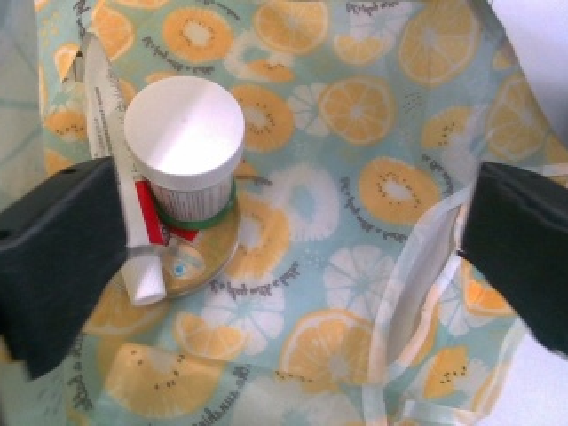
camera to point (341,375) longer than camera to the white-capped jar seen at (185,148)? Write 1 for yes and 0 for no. 1
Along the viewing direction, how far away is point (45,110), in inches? around 8.1 inches
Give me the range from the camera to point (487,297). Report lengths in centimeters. around 20.7 centimeters
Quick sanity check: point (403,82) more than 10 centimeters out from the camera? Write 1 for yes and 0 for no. 1
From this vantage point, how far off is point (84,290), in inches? around 2.8 inches
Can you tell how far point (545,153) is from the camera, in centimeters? around 23.6 centimeters
